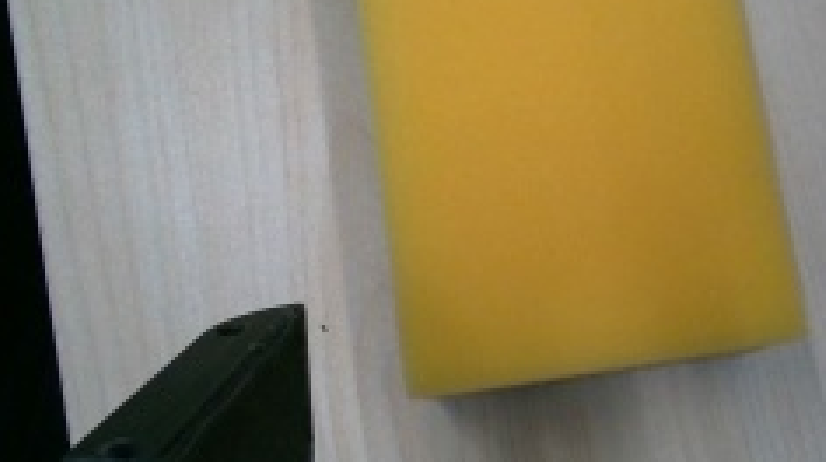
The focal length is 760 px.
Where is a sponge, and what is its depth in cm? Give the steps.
Location: (572, 117)
Opposite edges: (379, 135), (758, 88)
Size in pixels = sqrt((758 - 379)^2 + (135 - 88)^2) = 382 px
Physical size ≈ 6.8 cm
Depth = focal length * physical size / size in pixels = 760 * 6.8 / 382 = 13.5 cm
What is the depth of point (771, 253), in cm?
13.2
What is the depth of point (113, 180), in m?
0.165
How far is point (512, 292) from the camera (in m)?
0.128
